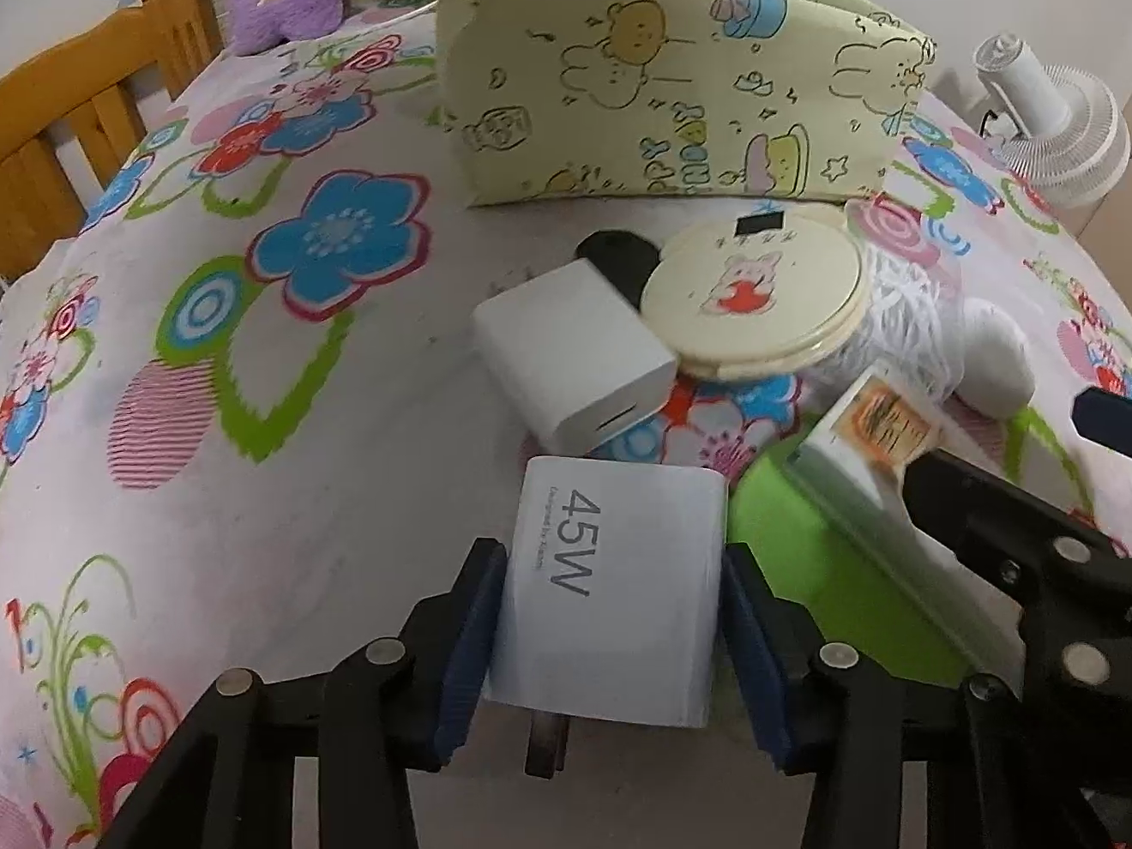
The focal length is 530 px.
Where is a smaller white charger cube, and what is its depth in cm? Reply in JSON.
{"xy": [569, 352], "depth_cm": 13.7}
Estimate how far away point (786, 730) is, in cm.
6.5
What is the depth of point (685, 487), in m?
0.111
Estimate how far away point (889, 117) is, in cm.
18.1
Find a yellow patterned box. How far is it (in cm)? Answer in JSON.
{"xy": [602, 61], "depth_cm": 14.8}
